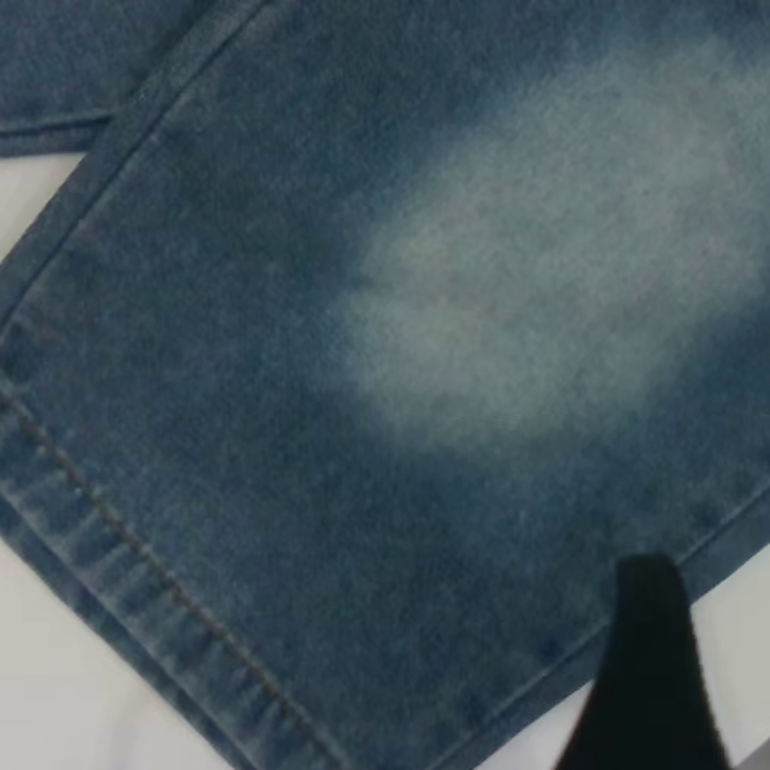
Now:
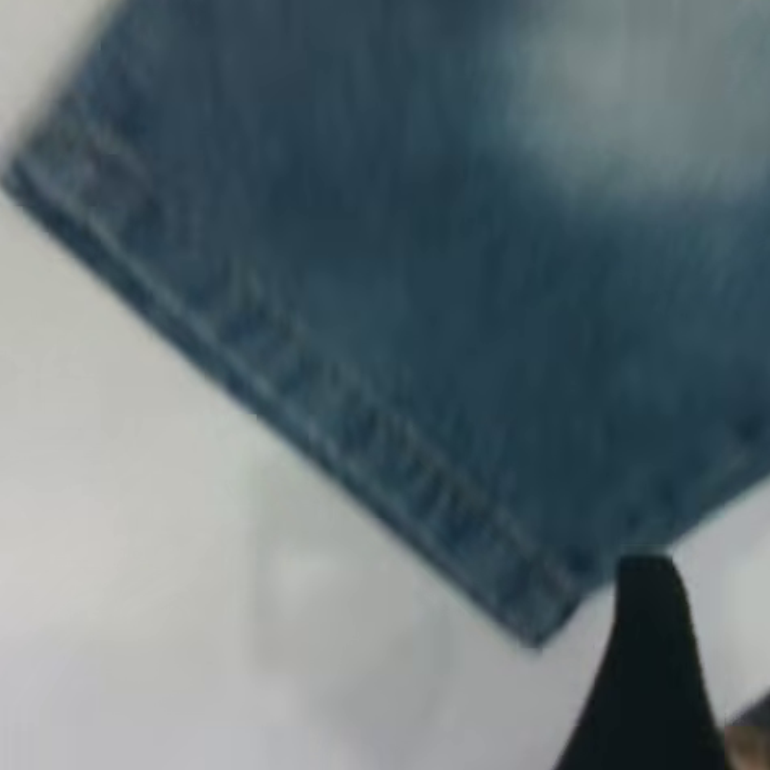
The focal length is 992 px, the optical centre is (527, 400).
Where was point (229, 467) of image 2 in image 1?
[91, 642]
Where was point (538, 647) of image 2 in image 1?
out of view
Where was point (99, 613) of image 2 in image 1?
out of view
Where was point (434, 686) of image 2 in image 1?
out of view
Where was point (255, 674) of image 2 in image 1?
out of view
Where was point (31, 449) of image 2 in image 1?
out of view
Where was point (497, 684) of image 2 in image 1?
out of view
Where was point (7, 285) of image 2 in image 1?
out of view
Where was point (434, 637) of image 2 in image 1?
out of view
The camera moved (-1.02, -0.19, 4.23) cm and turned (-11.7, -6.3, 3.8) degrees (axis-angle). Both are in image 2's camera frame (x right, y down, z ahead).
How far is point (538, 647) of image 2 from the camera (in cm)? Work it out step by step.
Same point in image 1: out of view, so can't triangulate
Depth by eye ≈ 24.7 cm
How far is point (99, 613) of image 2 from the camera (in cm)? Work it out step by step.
Same point in image 1: out of view, so can't triangulate
Depth by eye ≈ 24.3 cm
